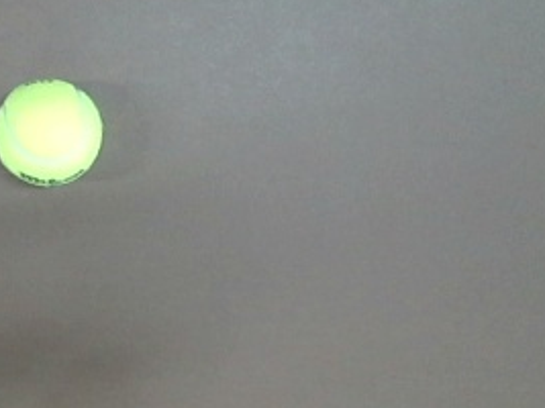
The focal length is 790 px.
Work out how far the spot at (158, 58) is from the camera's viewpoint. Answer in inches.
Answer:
The spot at (158, 58) sits about 20.7in away.
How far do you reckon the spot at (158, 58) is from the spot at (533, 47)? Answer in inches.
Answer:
It comes to 9.9in.
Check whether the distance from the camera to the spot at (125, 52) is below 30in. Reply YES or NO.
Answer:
YES
